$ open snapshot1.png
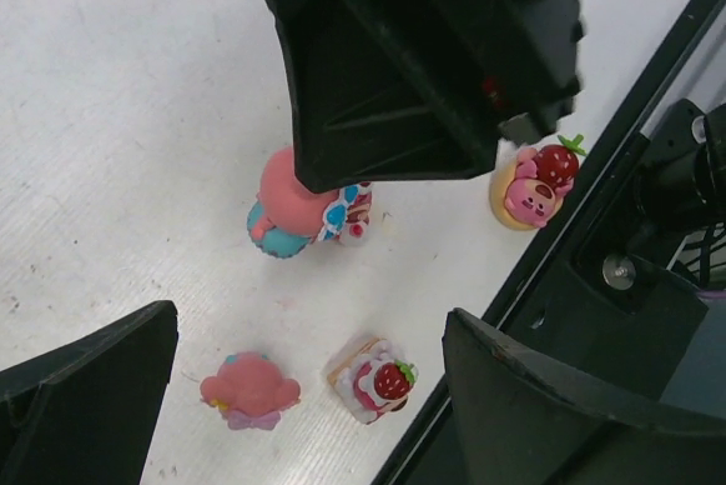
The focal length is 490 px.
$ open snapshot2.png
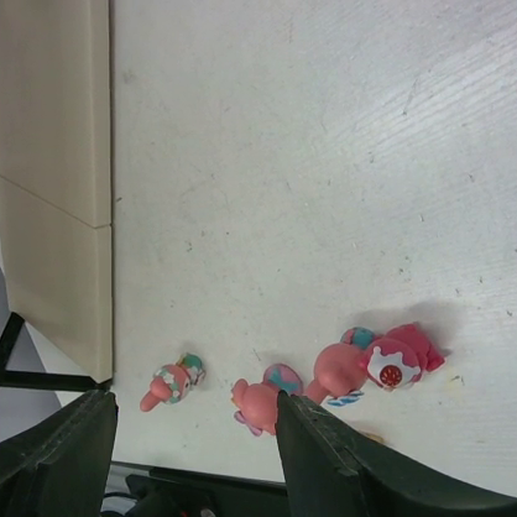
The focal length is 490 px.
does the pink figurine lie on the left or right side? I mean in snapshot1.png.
Left
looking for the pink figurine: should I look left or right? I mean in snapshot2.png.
Right
